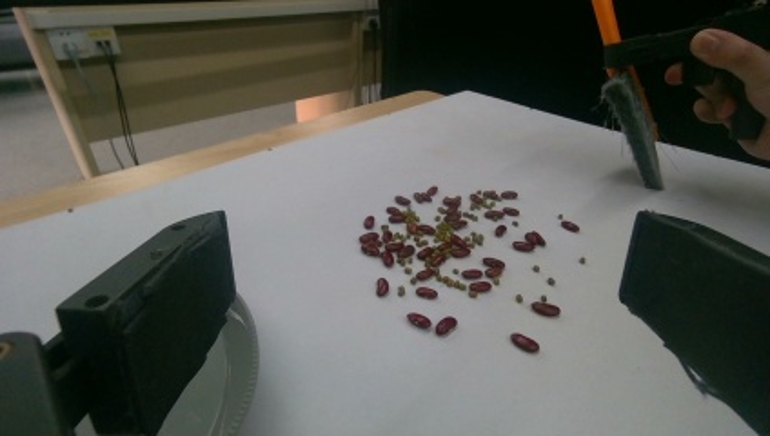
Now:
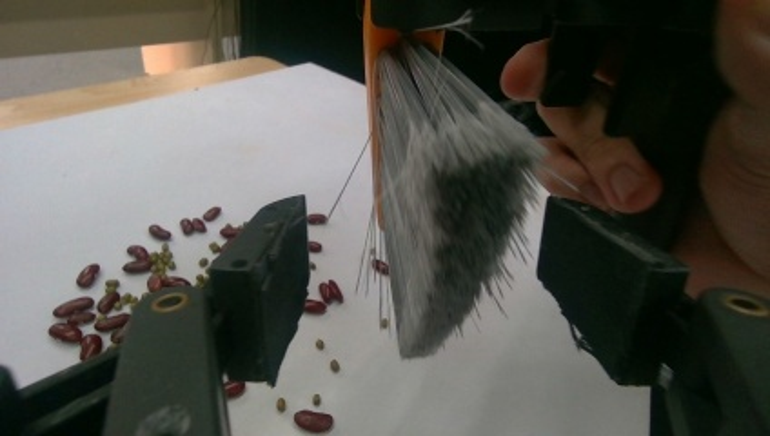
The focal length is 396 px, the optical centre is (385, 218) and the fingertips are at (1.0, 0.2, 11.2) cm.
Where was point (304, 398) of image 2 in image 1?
[534, 297]
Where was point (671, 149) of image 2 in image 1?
out of view
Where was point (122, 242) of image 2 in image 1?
[380, 206]
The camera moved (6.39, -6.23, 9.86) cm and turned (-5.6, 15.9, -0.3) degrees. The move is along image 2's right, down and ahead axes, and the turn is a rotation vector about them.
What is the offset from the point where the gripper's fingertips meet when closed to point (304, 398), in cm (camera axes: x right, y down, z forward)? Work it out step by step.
Match in image 1: (534, 297)
Lens distortion: small
With the camera's turn undone = (534, 297) rotated by (5.6, -15.9, 0.3) degrees = (416, 254)
Disparity in y = 254 − 398 = -144 px
Pixels from centre = 254 − 218 = 36 px
Depth = (focal length × move down − pixels from centre × move ahead) ÷ disparity = (396 × (-6.23) − 36 × 9.86) ÷ (-144) = (-2467.08 − 354.96) ÷ (-144) = -2822.04 ÷ (-144) = 19.6 cm
Right of the camera = (x − centre x) × depth ÷ focal length = (304 − 385) × 19.6 ÷ 396 = -4.0 cm
Down from the camera = (y − centre y) × depth ÷ focal length = (398 − 218) × 19.6 ÷ 396 = 8.9 cm
From the fingertips = (right, down, depth) − fingertips = (-4.0, 8.9, 19.6) − (1.0, 0.2, 11.2) = (-5.0, 8.7, 8.4) cm
Is that point where the fingertips would close? no
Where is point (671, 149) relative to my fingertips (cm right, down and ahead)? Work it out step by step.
Match in image 1: out of view, so can't triangulate
Depth by eye ≈ 12.6 cm
Right of the camera = (x − centre x) × depth ÷ focal length = (671 − 385) × 12.6 ÷ 396 = 9.1 cm
Down from the camera = (y − centre y) × depth ÷ focal length = (149 − 218) × 12.6 ÷ 396 = -2.2 cm
From the fingertips = (right, down, depth) − fingertips = (9.1, -2.2, 12.6) − (1.0, 0.2, 11.2) = (8.1, -2.4, 1.4) cm
Is that point where the fingertips would close? no
